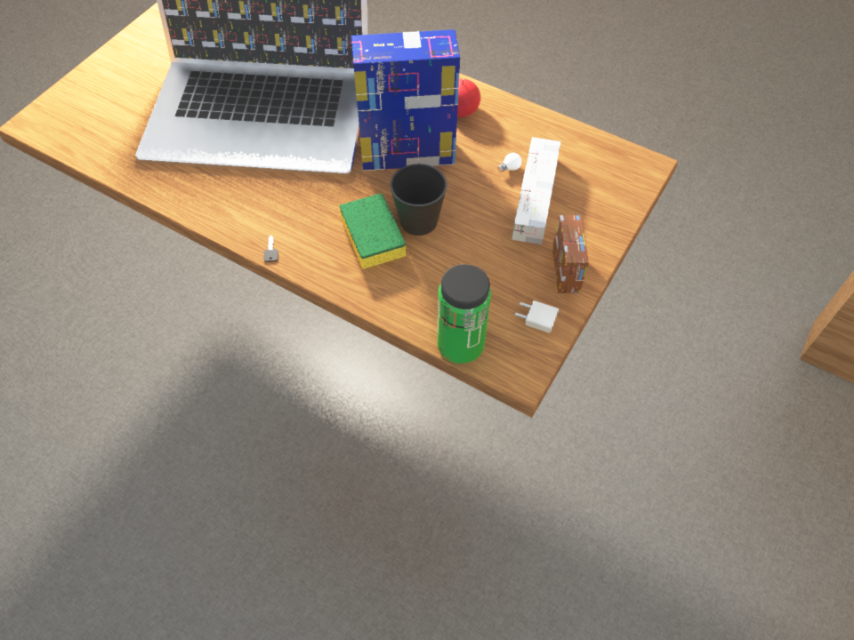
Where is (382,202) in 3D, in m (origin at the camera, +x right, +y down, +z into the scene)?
(-0.067, -0.175, 1.173)

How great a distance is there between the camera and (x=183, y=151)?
4.109ft

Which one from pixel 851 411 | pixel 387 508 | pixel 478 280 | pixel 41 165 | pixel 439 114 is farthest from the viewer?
pixel 41 165

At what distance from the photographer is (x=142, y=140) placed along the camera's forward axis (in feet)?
4.149

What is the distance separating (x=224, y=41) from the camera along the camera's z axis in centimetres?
133.1

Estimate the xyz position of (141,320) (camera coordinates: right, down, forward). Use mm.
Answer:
(-797, 1, 2203)

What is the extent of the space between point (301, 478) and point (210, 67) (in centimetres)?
102.3

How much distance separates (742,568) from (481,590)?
0.613 meters

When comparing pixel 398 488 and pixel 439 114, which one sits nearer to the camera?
pixel 439 114

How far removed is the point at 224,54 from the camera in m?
1.348

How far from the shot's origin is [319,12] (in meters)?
1.281

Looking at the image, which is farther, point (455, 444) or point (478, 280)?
point (455, 444)

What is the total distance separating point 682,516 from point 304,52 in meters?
1.368

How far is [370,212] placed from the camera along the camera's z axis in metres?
1.162

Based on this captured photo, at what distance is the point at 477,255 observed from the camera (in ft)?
3.802

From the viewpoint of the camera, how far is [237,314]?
2.215 metres

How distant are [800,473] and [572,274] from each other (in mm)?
1232

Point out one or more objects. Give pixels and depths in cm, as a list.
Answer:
- jar [463, 313]: 95.2 cm
- key [270, 252]: 115.6 cm
